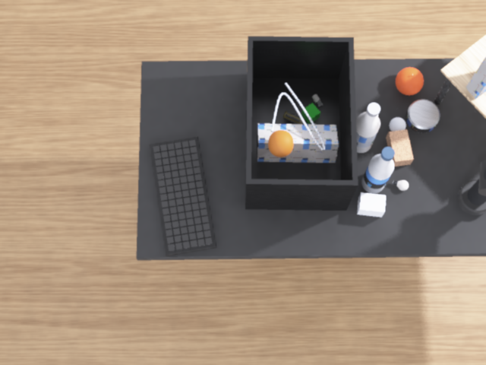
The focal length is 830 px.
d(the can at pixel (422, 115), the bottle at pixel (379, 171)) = 0.3 metres
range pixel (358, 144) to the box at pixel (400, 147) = 0.1 metres
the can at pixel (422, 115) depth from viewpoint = 2.2 metres
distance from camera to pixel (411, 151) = 2.1 metres
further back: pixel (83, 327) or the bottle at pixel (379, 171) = pixel (83, 327)
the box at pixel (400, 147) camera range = 2.1 metres
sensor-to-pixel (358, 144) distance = 2.1 metres
